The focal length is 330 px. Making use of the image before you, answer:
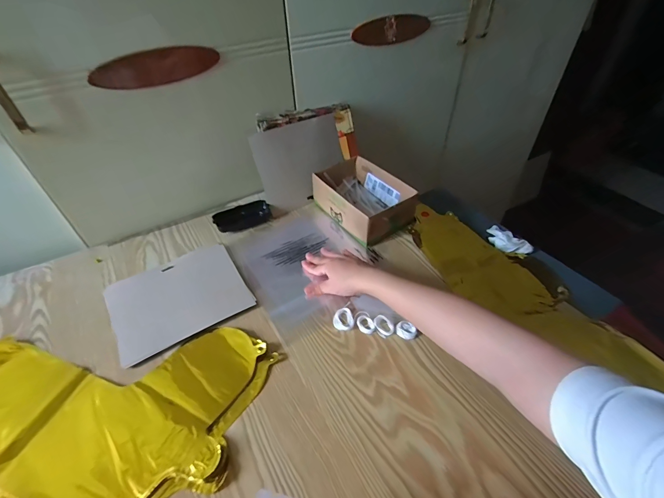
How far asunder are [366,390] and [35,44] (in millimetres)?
1166

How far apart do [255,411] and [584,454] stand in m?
0.327

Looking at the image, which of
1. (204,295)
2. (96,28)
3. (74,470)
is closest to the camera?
(74,470)

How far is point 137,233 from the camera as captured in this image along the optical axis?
0.648m

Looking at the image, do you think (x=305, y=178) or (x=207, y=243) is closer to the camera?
(x=207, y=243)

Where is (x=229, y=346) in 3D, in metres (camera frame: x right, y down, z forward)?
(-0.143, 0.137, 0.456)

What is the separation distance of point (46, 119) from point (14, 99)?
0.038m

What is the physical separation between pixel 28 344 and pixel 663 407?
71.5 cm

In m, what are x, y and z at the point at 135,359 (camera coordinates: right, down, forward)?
(-0.273, 0.154, 0.455)

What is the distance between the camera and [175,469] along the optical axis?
356 mm

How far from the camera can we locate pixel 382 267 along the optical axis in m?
0.587

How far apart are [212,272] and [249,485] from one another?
327 mm

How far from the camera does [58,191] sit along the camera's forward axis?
56.1 cm

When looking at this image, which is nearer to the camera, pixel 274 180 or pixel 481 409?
pixel 481 409

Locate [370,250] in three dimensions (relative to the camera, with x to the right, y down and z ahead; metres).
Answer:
(0.071, 0.004, 0.605)

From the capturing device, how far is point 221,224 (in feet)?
2.145

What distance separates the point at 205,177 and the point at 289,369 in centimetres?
47.3

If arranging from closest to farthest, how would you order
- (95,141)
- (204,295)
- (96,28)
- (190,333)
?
1. (190,333)
2. (204,295)
3. (95,141)
4. (96,28)

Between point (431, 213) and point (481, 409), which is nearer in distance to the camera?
point (481, 409)

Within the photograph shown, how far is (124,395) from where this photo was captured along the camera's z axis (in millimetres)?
414

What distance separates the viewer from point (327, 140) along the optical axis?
70.8 cm

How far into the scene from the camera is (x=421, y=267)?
56.6 centimetres

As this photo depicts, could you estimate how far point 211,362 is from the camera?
0.441 meters
